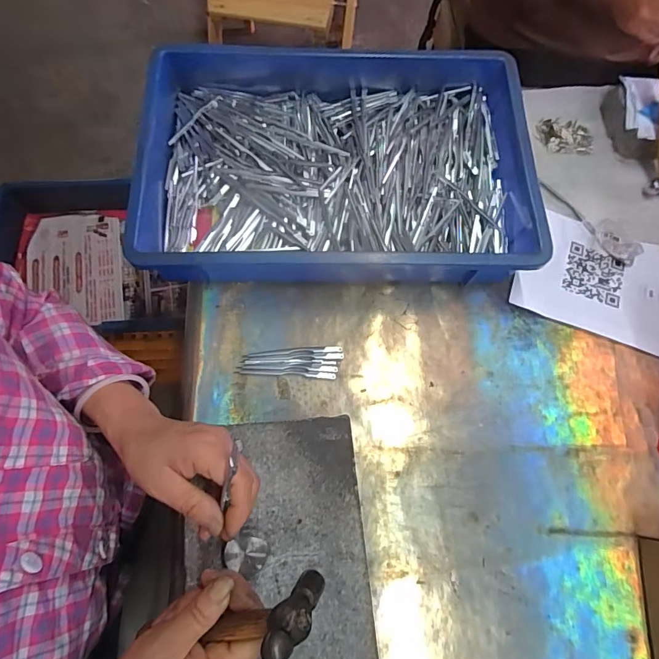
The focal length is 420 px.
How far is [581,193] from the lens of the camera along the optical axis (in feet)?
1.816

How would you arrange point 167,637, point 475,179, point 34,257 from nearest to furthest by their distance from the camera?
point 167,637 → point 475,179 → point 34,257

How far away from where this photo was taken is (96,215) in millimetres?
807

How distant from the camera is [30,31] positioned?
127.5 cm

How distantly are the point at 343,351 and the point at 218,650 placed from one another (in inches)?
11.34

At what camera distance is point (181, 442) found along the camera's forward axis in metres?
0.310

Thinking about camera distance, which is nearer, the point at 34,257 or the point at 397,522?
the point at 397,522

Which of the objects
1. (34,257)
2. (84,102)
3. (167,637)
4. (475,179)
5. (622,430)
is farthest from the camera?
(84,102)

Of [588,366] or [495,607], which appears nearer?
[495,607]

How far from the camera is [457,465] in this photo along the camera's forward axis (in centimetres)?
43.3

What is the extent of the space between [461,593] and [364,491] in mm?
128

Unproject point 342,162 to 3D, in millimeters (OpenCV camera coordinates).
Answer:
(15, -201, 515)

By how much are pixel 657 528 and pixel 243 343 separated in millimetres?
463

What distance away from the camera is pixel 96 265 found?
30.66 inches

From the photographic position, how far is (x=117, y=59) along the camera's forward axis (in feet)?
4.061

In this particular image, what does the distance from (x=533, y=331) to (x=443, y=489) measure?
0.209 m

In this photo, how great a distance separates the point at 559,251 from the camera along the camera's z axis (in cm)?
52.2

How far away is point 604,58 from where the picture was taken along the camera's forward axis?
0.675 meters

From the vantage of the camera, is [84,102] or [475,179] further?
[84,102]

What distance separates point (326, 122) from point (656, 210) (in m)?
0.431

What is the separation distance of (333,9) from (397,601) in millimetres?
1183

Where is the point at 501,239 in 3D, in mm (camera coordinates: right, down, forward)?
(197, -103, 490)

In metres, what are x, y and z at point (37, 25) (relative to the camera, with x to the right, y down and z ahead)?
(-0.889, -0.925, 1.291)
